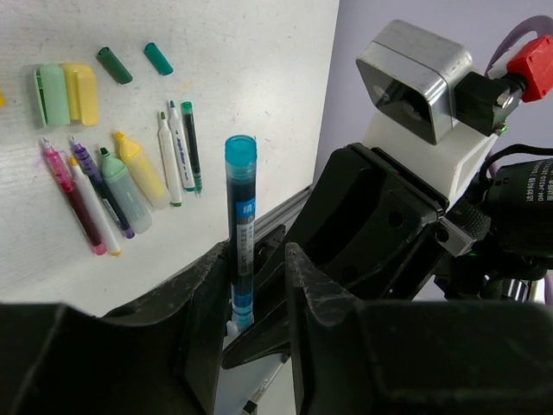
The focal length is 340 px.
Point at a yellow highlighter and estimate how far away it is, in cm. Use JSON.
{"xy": [141, 168], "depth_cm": 33.1}
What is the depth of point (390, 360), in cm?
3.1
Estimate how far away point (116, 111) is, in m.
0.30
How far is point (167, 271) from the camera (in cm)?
43.5
